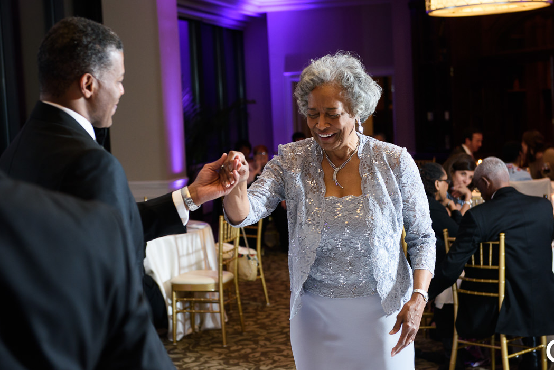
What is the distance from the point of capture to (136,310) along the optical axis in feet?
2.97

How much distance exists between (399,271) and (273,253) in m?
6.16

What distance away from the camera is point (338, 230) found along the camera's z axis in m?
2.24

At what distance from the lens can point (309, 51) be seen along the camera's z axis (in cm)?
1208

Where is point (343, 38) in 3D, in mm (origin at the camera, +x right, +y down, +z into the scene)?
(1291, -2832, 11872)

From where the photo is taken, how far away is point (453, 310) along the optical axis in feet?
13.3

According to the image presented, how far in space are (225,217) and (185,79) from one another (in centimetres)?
916

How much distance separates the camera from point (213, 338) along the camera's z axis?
514cm

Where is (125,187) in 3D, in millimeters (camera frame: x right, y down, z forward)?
(-343, 5, 1396)

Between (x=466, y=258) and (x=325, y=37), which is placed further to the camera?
(x=325, y=37)

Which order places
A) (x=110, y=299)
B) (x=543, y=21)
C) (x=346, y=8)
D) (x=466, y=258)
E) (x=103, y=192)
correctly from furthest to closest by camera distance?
(x=346, y=8)
(x=543, y=21)
(x=466, y=258)
(x=103, y=192)
(x=110, y=299)

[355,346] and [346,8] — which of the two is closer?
[355,346]

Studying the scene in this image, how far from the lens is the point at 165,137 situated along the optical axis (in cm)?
775

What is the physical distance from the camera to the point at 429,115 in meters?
10.5

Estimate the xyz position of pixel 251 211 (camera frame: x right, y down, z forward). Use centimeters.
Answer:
(-9, 9, 218)

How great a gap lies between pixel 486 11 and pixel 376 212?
4345mm

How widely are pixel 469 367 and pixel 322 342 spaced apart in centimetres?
228

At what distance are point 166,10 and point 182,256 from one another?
3.75 m

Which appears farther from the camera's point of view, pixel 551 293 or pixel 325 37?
pixel 325 37

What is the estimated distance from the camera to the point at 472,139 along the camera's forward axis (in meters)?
7.85

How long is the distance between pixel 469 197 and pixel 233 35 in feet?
27.1

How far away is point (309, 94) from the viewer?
2.29m

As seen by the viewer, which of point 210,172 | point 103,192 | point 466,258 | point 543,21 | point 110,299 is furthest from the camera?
point 543,21
